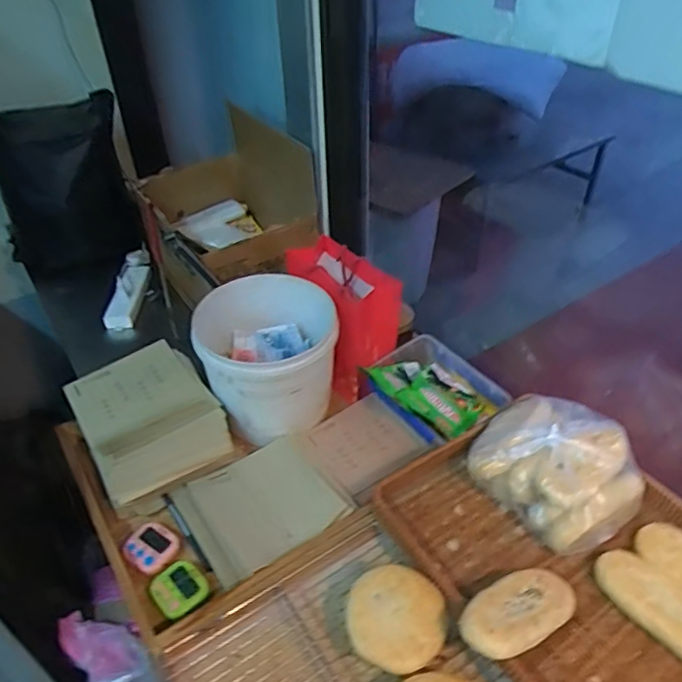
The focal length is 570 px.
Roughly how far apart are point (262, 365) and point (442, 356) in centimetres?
35.4

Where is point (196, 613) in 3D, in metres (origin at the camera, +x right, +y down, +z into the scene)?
(-0.172, 0.324, 0.684)

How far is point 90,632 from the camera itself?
112.4 centimetres

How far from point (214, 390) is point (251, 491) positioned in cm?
16.1

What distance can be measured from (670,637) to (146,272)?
1.240 meters

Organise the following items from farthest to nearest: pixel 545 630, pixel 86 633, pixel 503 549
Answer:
pixel 86 633 → pixel 503 549 → pixel 545 630

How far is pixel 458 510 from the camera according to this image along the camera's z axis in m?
0.768

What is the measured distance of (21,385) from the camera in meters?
1.797

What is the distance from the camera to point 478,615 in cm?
58.8

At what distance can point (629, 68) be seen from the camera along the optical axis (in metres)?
0.571

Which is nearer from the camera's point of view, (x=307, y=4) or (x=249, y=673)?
(x=249, y=673)

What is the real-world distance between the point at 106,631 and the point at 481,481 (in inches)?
33.04

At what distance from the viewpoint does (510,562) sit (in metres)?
0.710

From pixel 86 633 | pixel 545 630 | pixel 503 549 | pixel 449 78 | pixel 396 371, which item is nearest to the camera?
pixel 545 630

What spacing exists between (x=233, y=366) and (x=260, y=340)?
0.542 feet

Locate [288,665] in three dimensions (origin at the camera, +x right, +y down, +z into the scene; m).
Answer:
(-0.058, 0.361, 0.639)

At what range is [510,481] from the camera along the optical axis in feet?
2.358

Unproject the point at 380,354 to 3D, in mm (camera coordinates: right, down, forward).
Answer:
(68, 23, 989)

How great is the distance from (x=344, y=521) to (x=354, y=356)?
270 millimetres

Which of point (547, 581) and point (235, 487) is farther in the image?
point (235, 487)

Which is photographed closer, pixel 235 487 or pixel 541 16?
pixel 541 16

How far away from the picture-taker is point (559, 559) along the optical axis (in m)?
0.702

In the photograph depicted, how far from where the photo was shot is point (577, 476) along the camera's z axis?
69.6 cm
